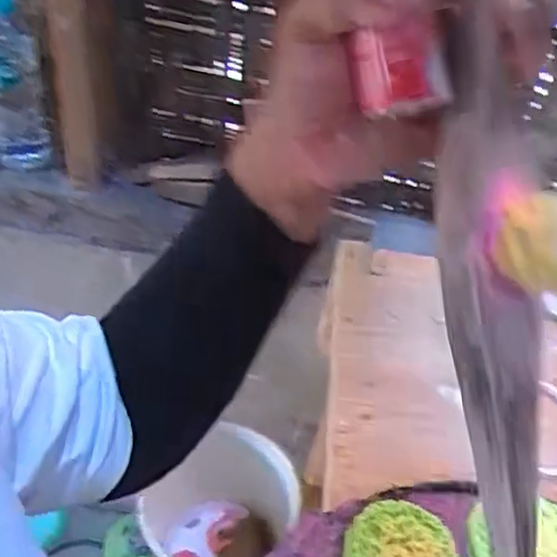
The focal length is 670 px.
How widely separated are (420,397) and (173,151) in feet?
1.771

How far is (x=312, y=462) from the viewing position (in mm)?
1124

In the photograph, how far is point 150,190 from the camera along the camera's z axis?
92.1 centimetres

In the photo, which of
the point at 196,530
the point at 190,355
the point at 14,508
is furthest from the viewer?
the point at 196,530

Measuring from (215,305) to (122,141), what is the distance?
0.610 meters

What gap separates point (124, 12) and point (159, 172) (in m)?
0.212

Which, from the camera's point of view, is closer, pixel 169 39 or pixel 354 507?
pixel 354 507

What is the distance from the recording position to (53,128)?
92.3 centimetres

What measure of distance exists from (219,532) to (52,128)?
72.2cm

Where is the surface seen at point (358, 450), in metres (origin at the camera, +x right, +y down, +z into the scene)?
(0.065, 0.139, 0.546)

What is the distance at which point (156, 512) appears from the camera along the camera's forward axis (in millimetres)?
1187

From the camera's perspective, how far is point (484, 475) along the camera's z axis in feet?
0.961

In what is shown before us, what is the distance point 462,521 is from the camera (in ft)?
1.647

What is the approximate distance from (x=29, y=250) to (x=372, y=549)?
689mm

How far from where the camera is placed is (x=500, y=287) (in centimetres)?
25.8

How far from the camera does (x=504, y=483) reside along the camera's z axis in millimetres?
289

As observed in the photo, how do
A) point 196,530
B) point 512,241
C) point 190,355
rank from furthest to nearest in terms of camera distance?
point 196,530, point 190,355, point 512,241

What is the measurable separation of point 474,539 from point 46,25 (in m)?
0.735

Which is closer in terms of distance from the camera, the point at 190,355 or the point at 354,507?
the point at 190,355

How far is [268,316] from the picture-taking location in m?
0.365

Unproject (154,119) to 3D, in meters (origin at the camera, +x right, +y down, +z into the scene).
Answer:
(-0.174, -0.223, 0.929)

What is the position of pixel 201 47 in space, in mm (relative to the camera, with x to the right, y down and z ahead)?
(-103, -307, 877)

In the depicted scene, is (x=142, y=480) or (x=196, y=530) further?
(x=196, y=530)
